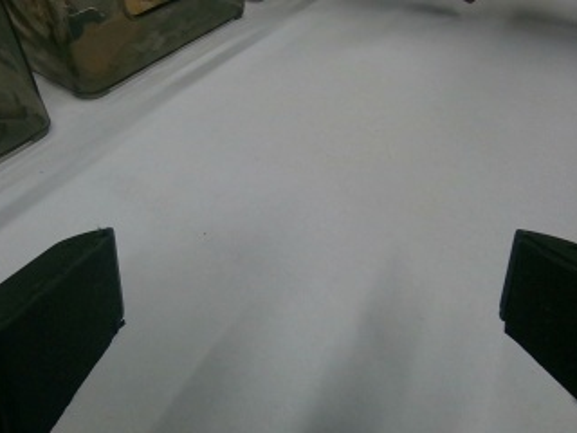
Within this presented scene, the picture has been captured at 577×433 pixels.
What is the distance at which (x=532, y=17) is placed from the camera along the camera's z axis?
0.369 m

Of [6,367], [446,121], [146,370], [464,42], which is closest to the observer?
[6,367]

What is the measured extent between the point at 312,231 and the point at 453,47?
227 mm

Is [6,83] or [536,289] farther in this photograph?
[6,83]

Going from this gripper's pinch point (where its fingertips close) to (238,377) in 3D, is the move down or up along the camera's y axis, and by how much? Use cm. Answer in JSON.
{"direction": "down", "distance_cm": 4.5}

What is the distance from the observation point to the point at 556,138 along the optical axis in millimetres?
241

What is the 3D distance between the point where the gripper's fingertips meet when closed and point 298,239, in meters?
0.052

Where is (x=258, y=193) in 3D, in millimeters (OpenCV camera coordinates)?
(-14, -10, 180)

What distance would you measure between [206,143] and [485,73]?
21.4cm

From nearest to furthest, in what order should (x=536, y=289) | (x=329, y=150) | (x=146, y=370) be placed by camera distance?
(x=536, y=289) < (x=146, y=370) < (x=329, y=150)

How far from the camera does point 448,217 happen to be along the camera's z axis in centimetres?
18.6

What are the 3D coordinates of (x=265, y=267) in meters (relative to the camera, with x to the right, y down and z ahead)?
(-0.009, 0.020, 0.155)

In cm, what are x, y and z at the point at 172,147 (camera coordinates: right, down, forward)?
(-5.8, -3.4, 19.1)

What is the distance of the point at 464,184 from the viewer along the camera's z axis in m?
0.203

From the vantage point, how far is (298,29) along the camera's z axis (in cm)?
29.2

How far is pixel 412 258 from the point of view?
0.168 metres

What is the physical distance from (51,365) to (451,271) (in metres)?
0.150

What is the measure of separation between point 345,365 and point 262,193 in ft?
0.271

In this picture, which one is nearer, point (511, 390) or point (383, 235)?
point (511, 390)

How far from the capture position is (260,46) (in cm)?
26.7

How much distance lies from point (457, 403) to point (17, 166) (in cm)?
20.1

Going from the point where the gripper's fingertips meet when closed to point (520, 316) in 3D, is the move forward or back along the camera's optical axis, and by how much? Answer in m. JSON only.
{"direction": "back", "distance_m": 0.030}

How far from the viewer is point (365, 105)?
23.8cm

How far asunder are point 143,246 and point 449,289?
124mm

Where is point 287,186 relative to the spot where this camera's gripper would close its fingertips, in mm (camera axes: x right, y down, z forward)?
(-6, -22, 71)

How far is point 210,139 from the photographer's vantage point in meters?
0.199
